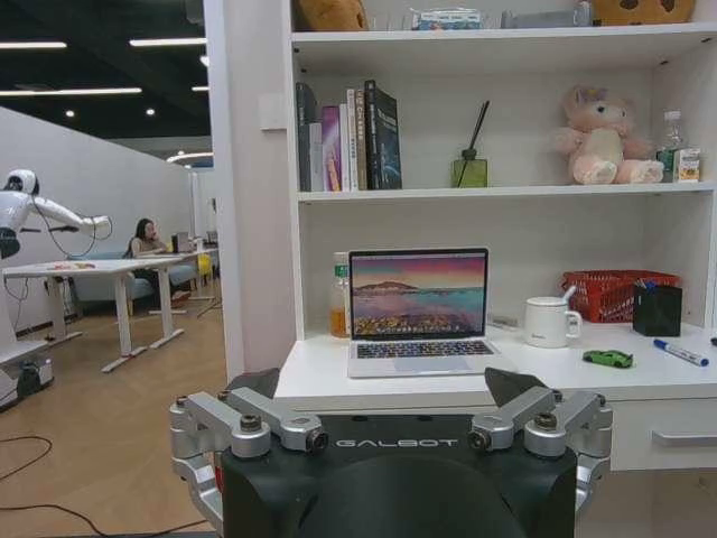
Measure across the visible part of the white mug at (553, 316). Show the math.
Actual span ~ 10.5 cm
Edges: (553, 297), (553, 348)
Apparent span = 348 - 297 = 51 px
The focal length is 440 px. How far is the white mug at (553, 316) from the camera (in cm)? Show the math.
Depth = focal length * actual span / apparent span = 440 * 10.5 / 51 = 90.6 cm
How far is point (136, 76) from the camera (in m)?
5.799
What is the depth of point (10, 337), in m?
2.563
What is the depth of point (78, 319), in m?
5.002
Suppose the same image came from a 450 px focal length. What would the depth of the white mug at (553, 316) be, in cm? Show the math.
Depth = focal length * actual span / apparent span = 450 * 10.5 / 51 = 92.6 cm
